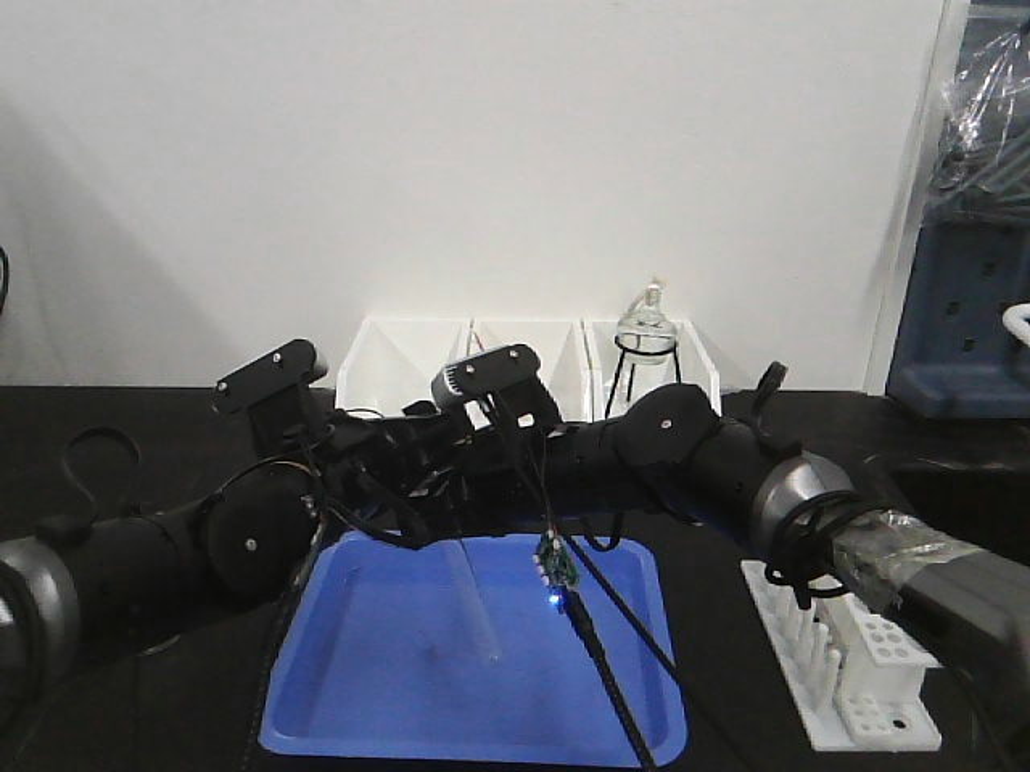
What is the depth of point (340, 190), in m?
1.061
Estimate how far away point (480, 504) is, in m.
0.517
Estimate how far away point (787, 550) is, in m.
0.350
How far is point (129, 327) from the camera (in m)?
1.155
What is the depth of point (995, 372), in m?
1.116
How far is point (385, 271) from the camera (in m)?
1.107
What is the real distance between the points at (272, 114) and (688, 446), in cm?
84.5
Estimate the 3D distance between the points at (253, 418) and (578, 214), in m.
0.694
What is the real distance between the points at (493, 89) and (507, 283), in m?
0.260
